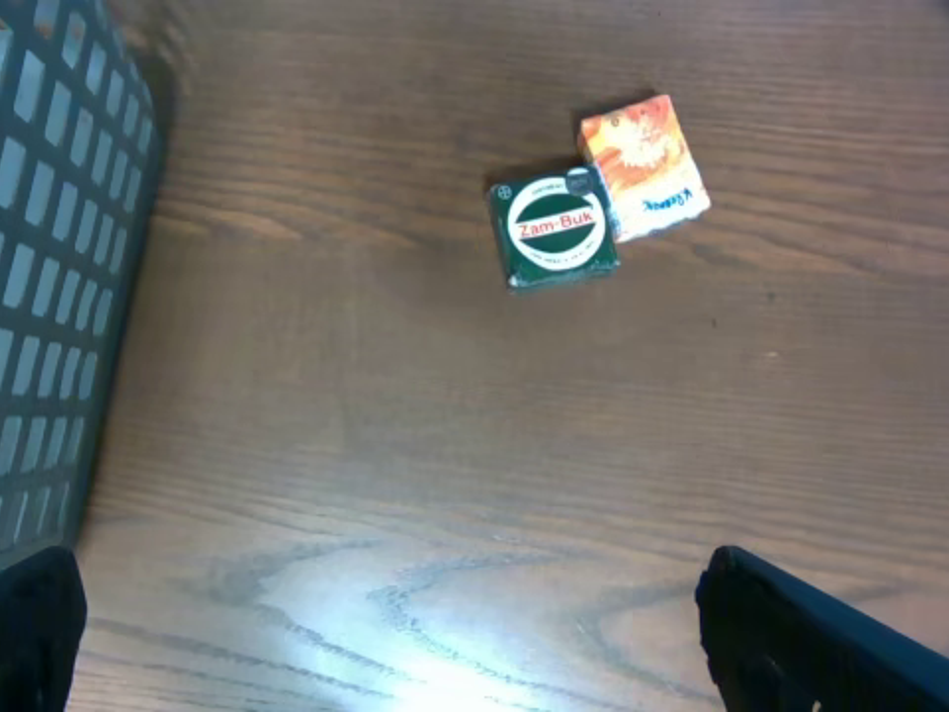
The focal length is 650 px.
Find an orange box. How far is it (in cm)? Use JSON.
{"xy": [631, 141], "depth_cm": 37.4}
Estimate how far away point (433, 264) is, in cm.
40.2
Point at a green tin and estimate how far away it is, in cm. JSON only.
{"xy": [552, 218], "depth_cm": 37.5}
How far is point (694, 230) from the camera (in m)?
0.393
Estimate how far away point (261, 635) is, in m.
0.383
